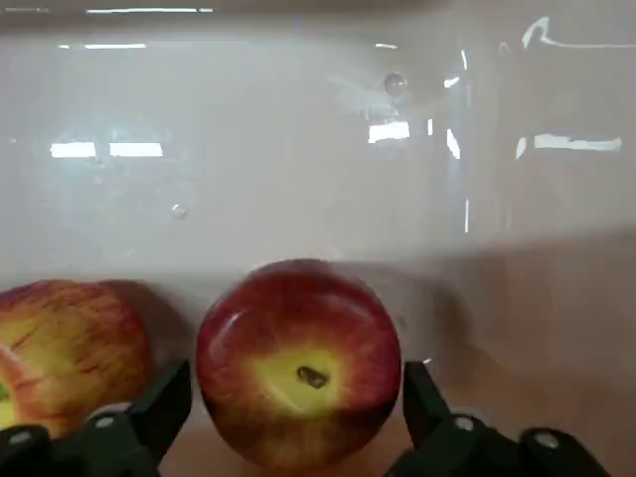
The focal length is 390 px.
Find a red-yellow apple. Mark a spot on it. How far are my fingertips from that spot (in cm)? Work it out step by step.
Where the fingertips would meet: at (299, 369), depth ≈ 15.6 cm
Red-yellow apple: at (299, 365), depth ≈ 11.6 cm
Forward = object depth − fingertip depth = 11.6 − 15.6 = -4.0 cm
Right of the fingertips ≈ 0.2 cm
Down from the fingertips ≈ -1.4 cm
Total distance = √(forward² + right² + down²) = √((-4.0)² + 0.2² + (-1.4)²) = 4.2 cm
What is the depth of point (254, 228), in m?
0.18
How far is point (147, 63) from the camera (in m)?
0.18
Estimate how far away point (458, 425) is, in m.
0.10
